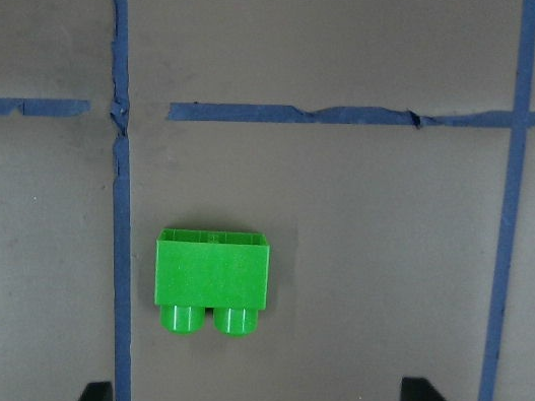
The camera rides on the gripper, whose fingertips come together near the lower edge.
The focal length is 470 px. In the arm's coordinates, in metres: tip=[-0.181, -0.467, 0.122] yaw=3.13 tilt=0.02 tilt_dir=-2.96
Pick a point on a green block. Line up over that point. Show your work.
Green block: at (207, 268)
Going straight down, the gripper lands at: (237, 303)
Offset right in the image ≈ -0.016 m
Offset up in the image ≈ 0.021 m
Image right, in the arm's axes = (cos(yaw), sin(yaw)) = (cos(3.13), sin(3.13)) = (-1.000, 0.012)
Image up, in the arm's axes = (-sin(yaw), cos(yaw)) = (-0.012, -1.000)
Move = offset right × image right + offset up × image up = -0.016 × (-1.000, 0.012) + 0.021 × (-0.012, -1.000) = (0.016, -0.021) m
Target = tip + move = (-0.181, -0.467) + (0.016, -0.021) = (-0.165, -0.488) m
Length of the move = √(0.016² + (-0.021)²) = 0.026 m
Lined up before the move (within 0.02 m)? 0.026 ≥ 0.02, so no
